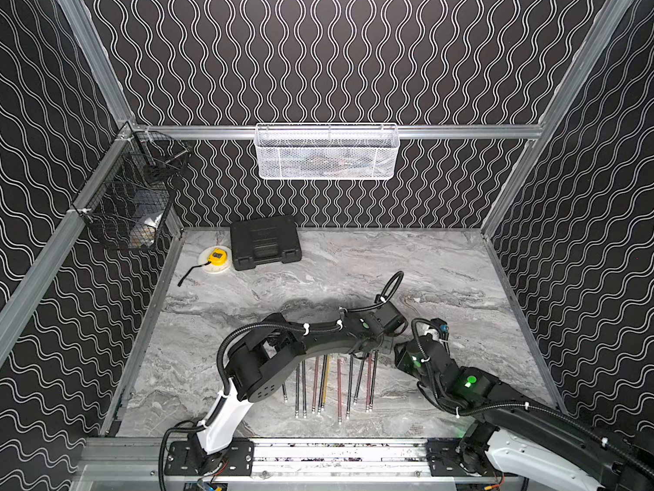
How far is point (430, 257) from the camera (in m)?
1.157
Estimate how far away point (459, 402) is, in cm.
58.2
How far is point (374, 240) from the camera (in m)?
1.200
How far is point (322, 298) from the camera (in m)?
1.043
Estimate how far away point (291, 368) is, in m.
0.514
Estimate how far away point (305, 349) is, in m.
0.535
